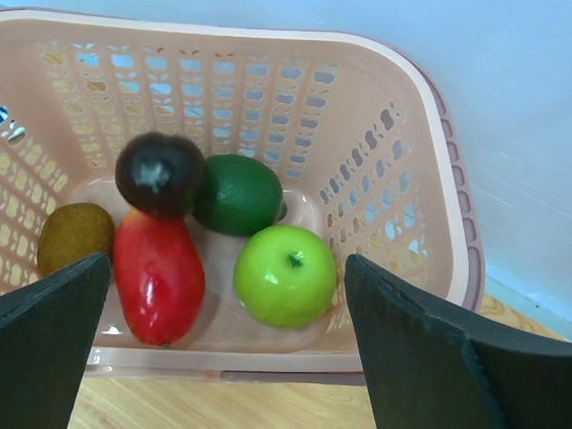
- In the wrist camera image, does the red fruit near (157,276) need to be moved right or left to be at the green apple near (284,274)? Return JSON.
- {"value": "right"}
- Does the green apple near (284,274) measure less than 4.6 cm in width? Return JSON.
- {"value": false}
